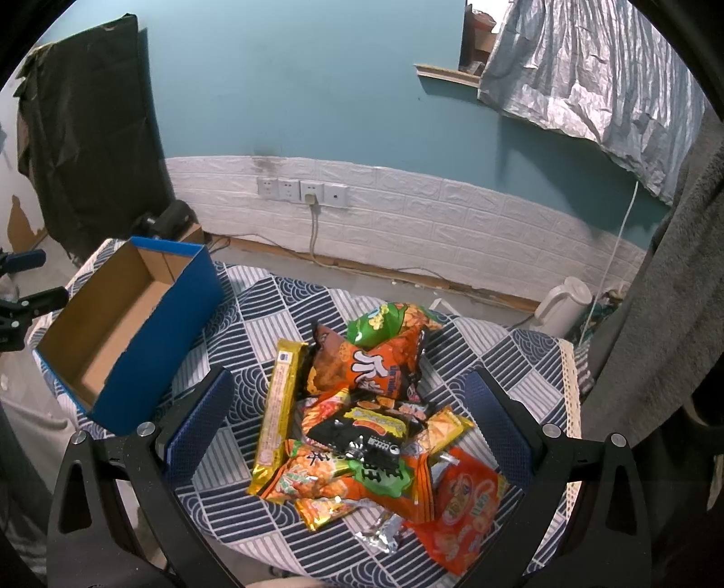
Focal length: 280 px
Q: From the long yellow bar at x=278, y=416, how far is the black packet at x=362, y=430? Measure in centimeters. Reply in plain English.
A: roughly 11.6 centimetres
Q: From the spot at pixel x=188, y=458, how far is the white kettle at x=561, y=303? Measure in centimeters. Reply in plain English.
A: roughly 94.8 centimetres
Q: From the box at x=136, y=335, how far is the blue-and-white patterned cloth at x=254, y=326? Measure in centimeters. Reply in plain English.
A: roughly 18.5 centimetres
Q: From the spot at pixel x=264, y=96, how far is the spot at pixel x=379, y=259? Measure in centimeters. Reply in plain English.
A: roughly 69.1 centimetres
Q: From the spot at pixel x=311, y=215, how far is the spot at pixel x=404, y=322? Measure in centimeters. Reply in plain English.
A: roughly 69.8 centimetres
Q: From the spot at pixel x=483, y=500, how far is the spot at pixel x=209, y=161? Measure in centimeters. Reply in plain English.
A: roughly 121.5 centimetres
